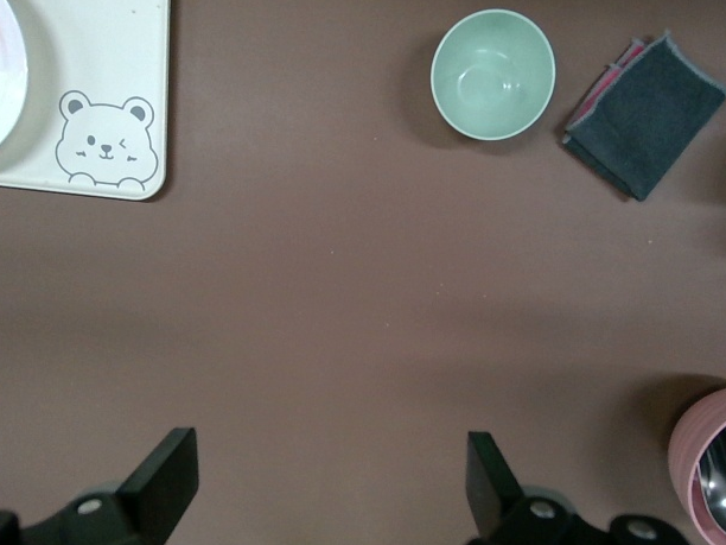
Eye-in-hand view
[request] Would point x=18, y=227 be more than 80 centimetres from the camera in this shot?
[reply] nope
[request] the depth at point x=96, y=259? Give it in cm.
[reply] 53.5
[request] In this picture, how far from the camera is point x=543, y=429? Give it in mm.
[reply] 554
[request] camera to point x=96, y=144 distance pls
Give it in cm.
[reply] 51.1
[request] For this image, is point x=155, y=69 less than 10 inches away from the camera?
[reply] nope
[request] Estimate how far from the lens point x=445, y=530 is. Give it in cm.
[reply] 58.0
